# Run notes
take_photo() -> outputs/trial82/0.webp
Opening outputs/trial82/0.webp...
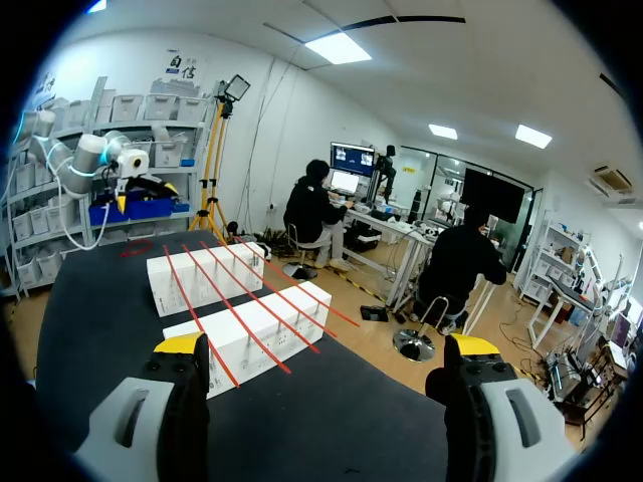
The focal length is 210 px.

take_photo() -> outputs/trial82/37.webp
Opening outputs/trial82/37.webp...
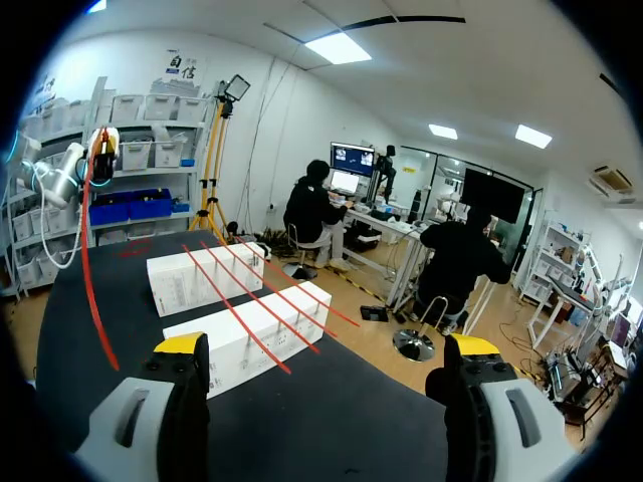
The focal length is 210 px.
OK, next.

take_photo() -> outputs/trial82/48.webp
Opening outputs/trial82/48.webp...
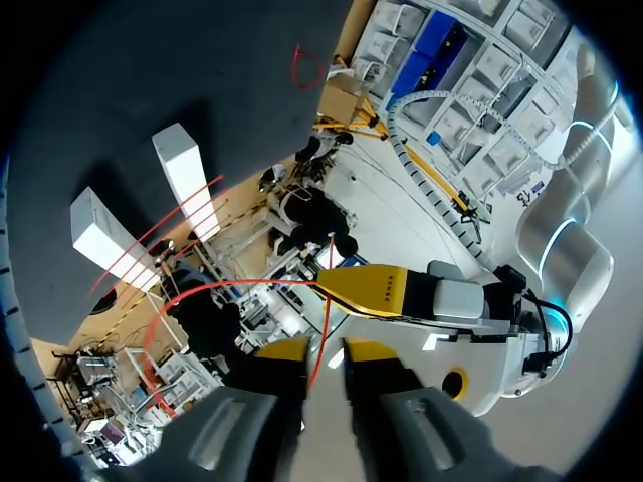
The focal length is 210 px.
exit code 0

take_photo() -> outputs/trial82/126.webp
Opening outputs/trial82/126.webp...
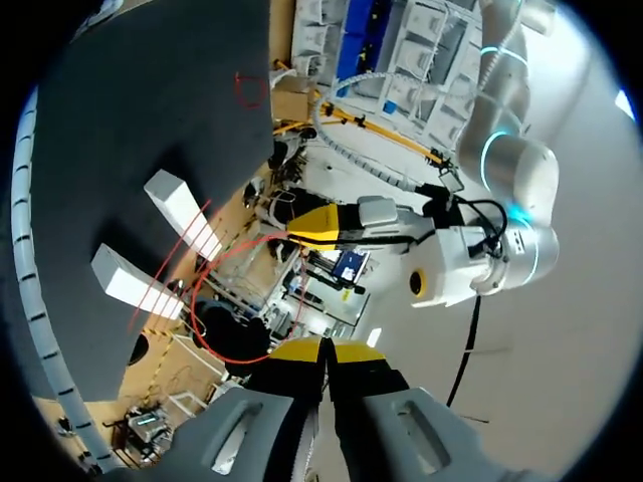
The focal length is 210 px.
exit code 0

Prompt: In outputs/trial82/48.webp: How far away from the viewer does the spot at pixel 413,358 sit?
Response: It's 225 centimeters away.

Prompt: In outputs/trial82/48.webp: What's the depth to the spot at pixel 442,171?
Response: I'd say 143 centimeters.

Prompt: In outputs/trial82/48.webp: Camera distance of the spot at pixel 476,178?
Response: It's about 130 centimeters away.

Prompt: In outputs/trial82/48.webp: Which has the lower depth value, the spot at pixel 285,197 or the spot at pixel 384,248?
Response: Looks like the spot at pixel 285,197.

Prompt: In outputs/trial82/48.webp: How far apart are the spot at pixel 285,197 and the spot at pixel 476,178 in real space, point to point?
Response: About 167 centimeters, straight-line.

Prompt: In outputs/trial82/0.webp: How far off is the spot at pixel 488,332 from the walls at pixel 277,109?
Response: 378 centimeters or so.

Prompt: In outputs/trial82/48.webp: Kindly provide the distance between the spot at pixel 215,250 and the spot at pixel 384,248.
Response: Around 256 centimeters.

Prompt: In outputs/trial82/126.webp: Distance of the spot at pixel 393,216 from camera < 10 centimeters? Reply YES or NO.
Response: NO

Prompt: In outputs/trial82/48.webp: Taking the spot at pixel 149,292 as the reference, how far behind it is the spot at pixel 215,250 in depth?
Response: The gap is 76 centimeters.

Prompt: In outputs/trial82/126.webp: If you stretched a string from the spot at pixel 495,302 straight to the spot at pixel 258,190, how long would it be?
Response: Close to 266 centimeters.

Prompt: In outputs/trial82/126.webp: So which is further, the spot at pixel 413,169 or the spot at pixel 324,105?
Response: It would be the spot at pixel 413,169.

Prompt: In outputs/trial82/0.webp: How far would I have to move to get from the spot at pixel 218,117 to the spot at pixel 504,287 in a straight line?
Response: 494 centimeters

